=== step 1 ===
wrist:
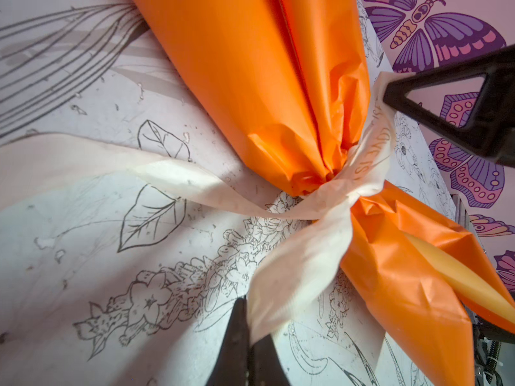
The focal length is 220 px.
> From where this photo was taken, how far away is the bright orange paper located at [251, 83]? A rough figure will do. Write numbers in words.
Eleven centimetres.
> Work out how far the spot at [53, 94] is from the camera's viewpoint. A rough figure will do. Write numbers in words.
Nine centimetres.
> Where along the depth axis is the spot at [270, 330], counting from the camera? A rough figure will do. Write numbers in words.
Seven centimetres.
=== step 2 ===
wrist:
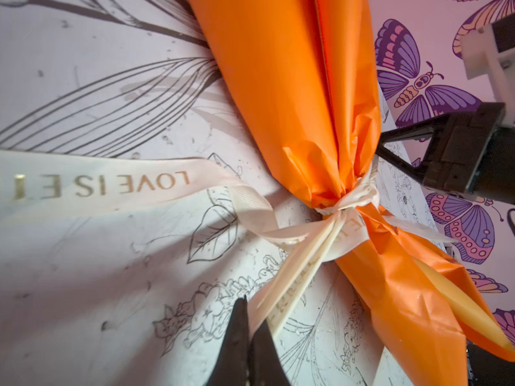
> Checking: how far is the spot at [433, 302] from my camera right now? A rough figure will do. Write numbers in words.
Sixteen centimetres.
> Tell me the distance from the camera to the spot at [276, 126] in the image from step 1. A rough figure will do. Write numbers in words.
Twelve centimetres.
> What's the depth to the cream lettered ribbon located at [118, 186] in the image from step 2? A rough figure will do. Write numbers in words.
Ten centimetres.
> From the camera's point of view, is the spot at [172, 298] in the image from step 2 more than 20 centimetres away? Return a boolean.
False
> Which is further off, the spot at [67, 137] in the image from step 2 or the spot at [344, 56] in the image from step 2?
The spot at [344, 56] in the image from step 2.
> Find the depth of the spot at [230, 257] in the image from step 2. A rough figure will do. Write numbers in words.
Thirteen centimetres.
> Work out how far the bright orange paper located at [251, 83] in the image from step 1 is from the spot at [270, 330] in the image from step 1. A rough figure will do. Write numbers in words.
Ten centimetres.
